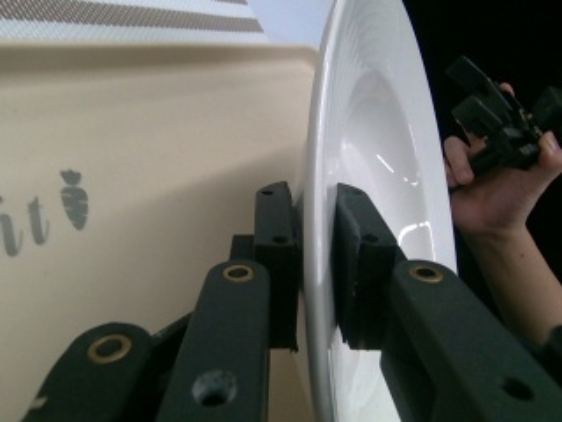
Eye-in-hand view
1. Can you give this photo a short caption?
Gripper holding a white dish upright
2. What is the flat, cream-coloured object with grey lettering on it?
A tray
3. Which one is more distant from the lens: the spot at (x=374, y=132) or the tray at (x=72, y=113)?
The spot at (x=374, y=132).
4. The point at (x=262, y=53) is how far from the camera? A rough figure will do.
Approx. 242 millimetres.
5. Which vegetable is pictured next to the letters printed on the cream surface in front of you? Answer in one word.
Carrot
